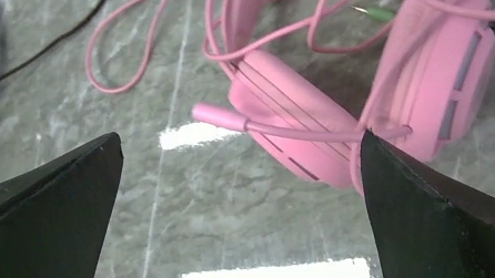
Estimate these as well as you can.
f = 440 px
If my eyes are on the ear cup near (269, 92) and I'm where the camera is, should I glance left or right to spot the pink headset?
right
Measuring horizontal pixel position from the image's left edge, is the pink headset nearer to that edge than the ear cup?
no
